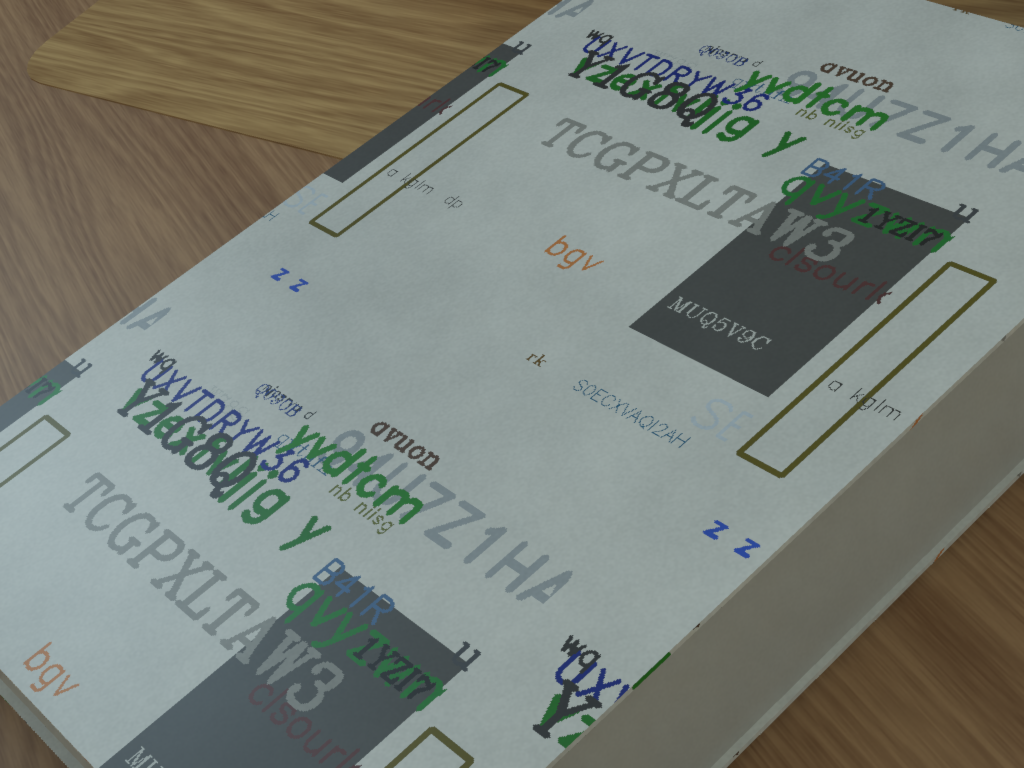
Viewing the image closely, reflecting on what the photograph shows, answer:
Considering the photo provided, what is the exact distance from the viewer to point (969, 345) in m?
0.300

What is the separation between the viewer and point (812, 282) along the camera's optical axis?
0.322 m

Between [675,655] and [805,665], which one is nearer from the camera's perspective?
[675,655]

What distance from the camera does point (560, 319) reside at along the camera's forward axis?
1.093 ft

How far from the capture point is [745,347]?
1.030 ft

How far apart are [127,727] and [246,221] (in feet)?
0.622

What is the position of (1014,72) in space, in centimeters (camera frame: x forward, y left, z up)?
(35.2, -9.9, 6.1)

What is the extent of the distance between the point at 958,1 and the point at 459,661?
0.239 metres

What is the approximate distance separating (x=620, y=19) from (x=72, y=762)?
200 mm

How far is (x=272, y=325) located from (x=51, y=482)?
53 mm

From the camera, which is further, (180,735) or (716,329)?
(716,329)

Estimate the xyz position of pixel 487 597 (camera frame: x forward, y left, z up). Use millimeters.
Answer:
(287, 4, -34)

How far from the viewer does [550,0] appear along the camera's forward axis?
1.605ft

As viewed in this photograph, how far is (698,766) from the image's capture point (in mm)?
289

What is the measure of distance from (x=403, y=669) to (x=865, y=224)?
12.1cm

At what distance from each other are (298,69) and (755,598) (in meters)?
0.267

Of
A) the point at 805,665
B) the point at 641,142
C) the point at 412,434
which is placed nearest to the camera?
the point at 805,665

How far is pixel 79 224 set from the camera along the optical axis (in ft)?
1.543

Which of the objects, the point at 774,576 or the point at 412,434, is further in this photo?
the point at 412,434

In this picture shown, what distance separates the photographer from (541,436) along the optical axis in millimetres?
311

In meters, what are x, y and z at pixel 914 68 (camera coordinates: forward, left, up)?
(0.362, -0.081, 0.064)

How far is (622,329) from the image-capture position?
32.6 centimetres

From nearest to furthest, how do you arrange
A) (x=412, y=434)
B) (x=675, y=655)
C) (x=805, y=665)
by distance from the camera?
(x=675, y=655)
(x=805, y=665)
(x=412, y=434)
